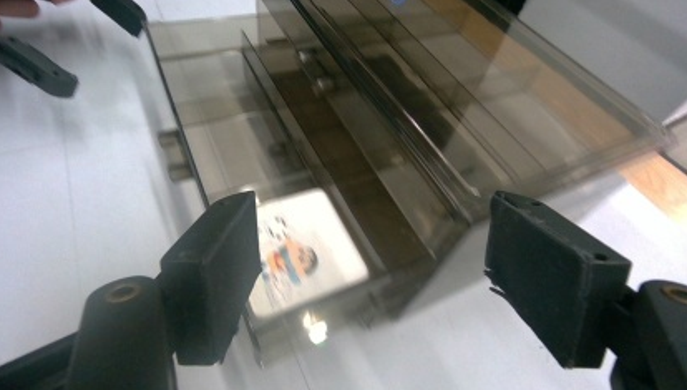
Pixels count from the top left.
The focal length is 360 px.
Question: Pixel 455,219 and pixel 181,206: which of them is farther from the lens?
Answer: pixel 181,206

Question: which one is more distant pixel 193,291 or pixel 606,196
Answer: pixel 606,196

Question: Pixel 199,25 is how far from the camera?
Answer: 0.246 m

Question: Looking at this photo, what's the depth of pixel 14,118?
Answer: 0.252 m

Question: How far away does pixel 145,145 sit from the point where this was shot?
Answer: 0.255 m

